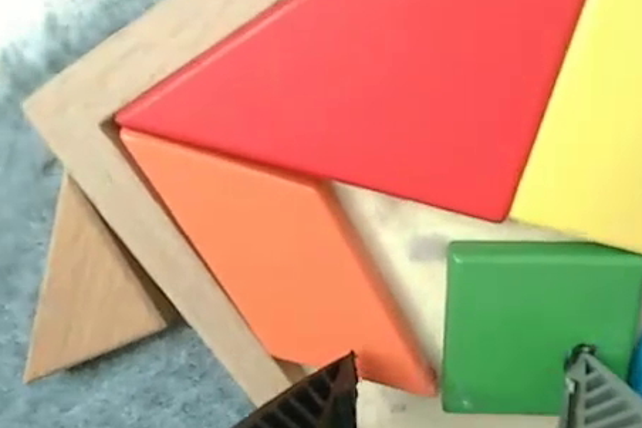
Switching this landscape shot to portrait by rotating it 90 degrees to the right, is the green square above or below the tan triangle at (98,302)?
Below.
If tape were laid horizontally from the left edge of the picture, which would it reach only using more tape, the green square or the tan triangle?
The green square.
